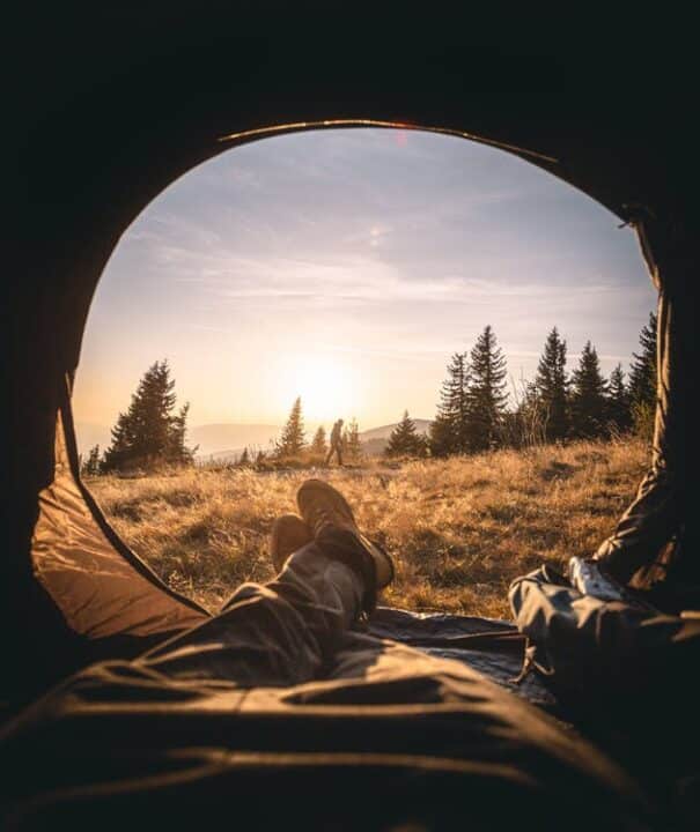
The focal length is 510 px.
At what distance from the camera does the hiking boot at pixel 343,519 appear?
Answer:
Its depth is about 101.6 centimetres.
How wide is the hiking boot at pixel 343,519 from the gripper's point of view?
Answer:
Maybe 9.0 centimetres.
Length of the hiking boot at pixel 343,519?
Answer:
It measures roughly 27.0 centimetres.
